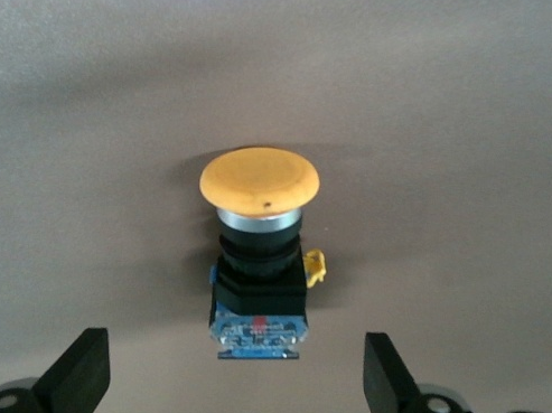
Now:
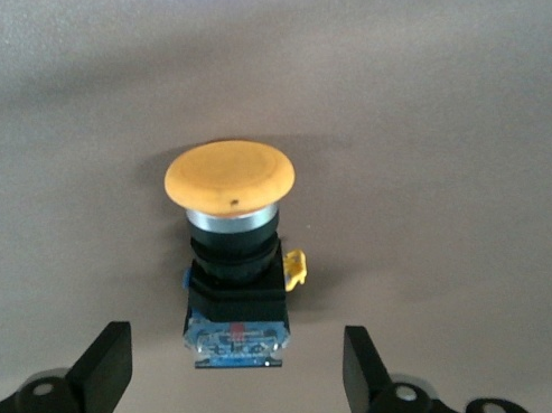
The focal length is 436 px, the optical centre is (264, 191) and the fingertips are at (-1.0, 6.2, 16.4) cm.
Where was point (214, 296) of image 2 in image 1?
[240, 291]
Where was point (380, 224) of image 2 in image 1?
[393, 227]
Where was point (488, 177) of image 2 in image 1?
[494, 186]
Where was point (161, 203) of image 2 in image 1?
[192, 203]
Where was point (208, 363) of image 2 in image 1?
[230, 354]
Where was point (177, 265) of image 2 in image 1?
[205, 261]
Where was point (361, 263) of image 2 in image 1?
[375, 263]
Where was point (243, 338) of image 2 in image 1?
[264, 331]
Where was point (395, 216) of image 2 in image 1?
[407, 221]
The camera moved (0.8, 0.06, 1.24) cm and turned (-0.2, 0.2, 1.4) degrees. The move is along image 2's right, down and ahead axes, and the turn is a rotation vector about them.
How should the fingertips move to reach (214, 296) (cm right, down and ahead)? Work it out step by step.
In image 1: (240, 291)
Lens distortion: small
With the camera's turn undone = (240, 291) rotated by (0.2, -0.2, -1.4) degrees = (241, 290)
Disparity in x = 241 − 214 = 27 px
Pixels from centre = 241 − 264 = -23 px
Depth = (focal length × move right − pixels from centre × move ahead) / disparity = (436 × 0.8 − (-23) × 1.24) / 27 = (348.8 − (-28.52)) / 27 = 377.32 / 27 = 14.0 cm
Right of the camera = (x − centre x) × depth / focal length = (214 − 264) × 14.0 / 436 = -1.6 cm
Down from the camera = (y − centre y) × depth / focal length = (296 − 191) × 14.0 / 436 = 3.4 cm
From the fingertips = (right, down, depth) − fingertips = (-1.6, 3.4, 14.0) − (-1.0, 6.2, 16.4) = (-0.6, -2.8, -2.4) cm
Between the fingers? no
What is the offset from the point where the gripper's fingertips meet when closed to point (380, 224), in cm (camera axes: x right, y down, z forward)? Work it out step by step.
In image 1: (393, 227)
Lens distortion: small
With the camera's turn undone = (393, 227) rotated by (0.2, -0.2, -1.4) degrees = (392, 222)
Disparity in x = 392 − 380 = 12 px
Pixels from centre = 392 − 264 = 128 px
Depth = (focal length × move right − pixels from centre × move ahead) / disparity = (436 × 0.8 − 128 × 1.24) / 12 = (348.8 − 158.72) / 12 = 190.08 / 12 = 15.8 cm
Right of the camera = (x − centre x) × depth / focal length = (380 − 264) × 15.8 / 436 = 4.2 cm
Down from the camera = (y − centre y) × depth / focal length = (224 − 191) × 15.8 / 436 = 1.2 cm
From the fingertips = (right, down, depth) − fingertips = (4.2, 1.2, 15.8) − (-1.0, 6.2, 16.4) = (5.2, -5.0, -0.6) cm
Between the fingers? no
